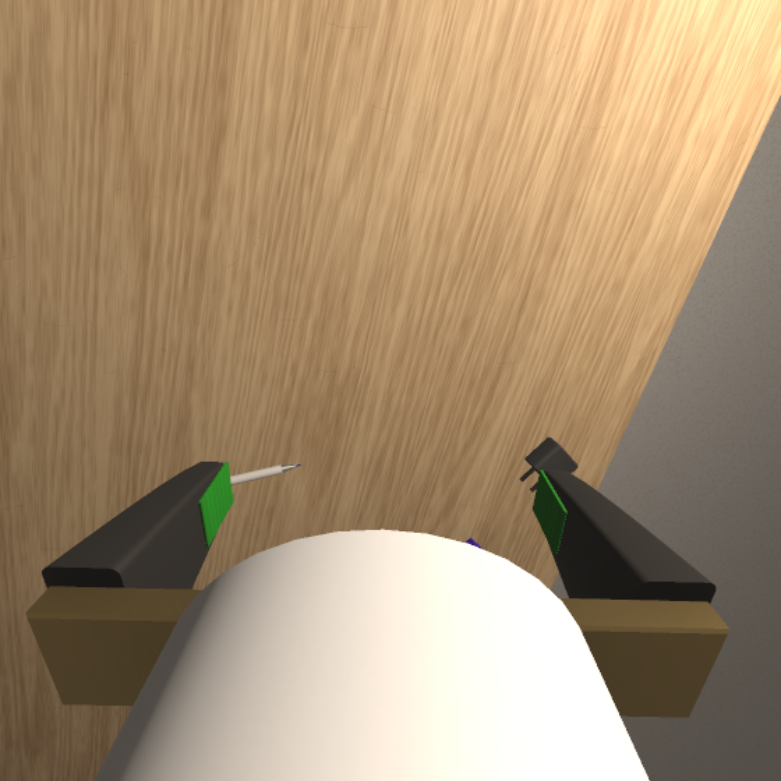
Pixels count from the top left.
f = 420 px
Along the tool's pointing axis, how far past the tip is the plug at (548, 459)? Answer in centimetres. 25
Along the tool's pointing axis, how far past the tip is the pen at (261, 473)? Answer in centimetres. 20
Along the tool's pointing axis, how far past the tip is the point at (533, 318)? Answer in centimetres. 26
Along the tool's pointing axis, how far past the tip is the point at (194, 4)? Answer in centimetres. 21
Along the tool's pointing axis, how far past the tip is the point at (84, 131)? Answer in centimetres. 19
